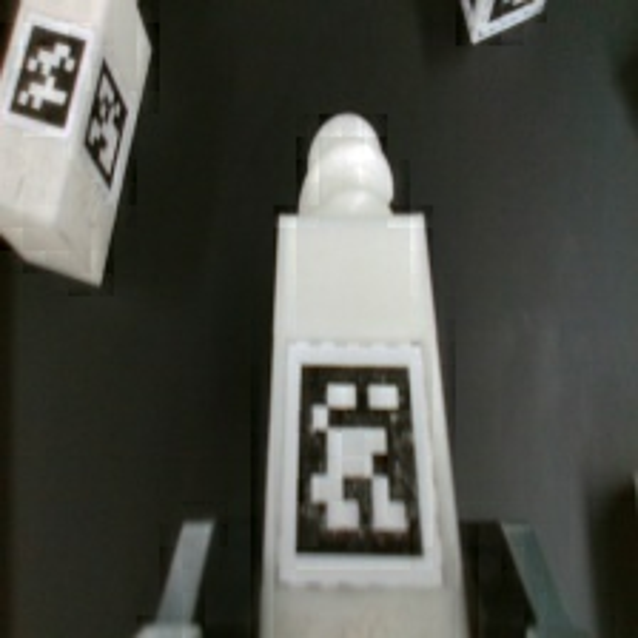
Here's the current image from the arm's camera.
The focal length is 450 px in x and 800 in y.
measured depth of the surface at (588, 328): 161 millimetres
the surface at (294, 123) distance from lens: 178 millimetres
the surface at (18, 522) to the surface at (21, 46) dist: 91 millimetres
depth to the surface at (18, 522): 154 millimetres
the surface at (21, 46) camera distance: 151 millimetres
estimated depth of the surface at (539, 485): 152 millimetres
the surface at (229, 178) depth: 175 millimetres
